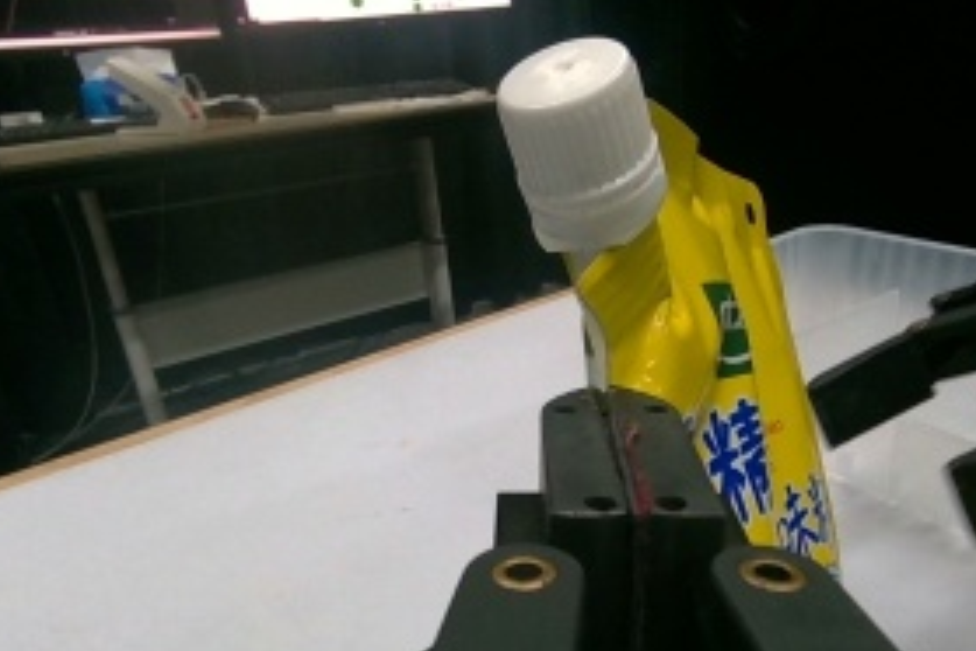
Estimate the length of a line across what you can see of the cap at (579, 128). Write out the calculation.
True size: about 2.8 cm
Edge pixels: (555, 47), (613, 242)
Size in pixels = sqrt((613 - 555)^2 + (242 - 47)^2) = 203 px
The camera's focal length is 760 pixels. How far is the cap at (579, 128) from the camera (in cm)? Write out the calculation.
Distance from the camera = focal length * true size / size in pixels = 760 * 2.8 / 203 = 10.5 cm
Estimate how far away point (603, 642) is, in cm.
8.1
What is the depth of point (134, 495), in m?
0.427
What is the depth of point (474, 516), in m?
0.389
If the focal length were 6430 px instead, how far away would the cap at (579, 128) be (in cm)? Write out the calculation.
Distance from the camera = focal length * true size / size in pixels = 6430 * 2.8 / 203 = 88.7 cm
